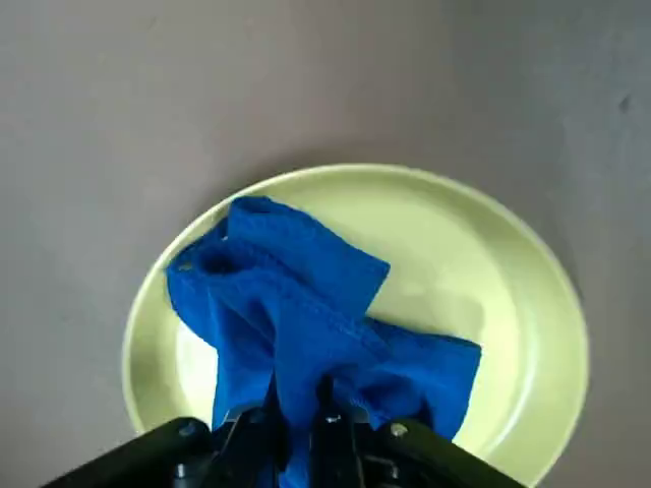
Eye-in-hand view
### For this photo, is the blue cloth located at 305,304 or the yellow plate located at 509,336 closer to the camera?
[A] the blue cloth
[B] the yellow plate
[A] the blue cloth

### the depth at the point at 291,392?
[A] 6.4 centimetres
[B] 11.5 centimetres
[B] 11.5 centimetres

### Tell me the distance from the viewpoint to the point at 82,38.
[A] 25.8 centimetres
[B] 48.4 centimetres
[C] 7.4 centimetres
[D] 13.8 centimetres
[D] 13.8 centimetres

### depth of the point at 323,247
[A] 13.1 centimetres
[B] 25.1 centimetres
[A] 13.1 centimetres

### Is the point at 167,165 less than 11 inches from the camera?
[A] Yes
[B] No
[A] Yes

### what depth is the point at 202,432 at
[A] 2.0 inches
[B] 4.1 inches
[B] 4.1 inches

